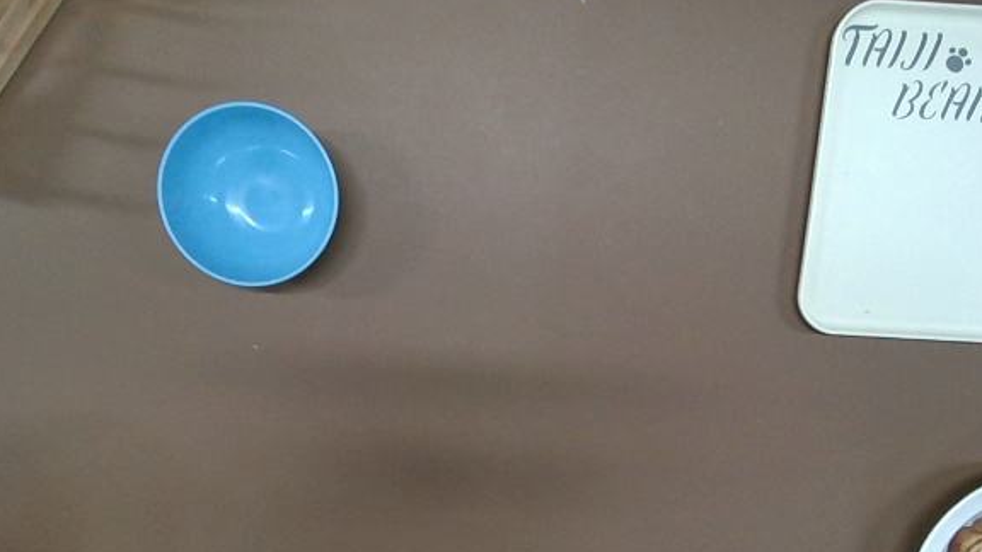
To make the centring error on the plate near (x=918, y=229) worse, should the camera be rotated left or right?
left
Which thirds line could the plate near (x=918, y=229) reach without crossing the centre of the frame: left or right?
right
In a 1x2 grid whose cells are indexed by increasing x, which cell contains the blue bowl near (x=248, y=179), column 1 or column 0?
column 0
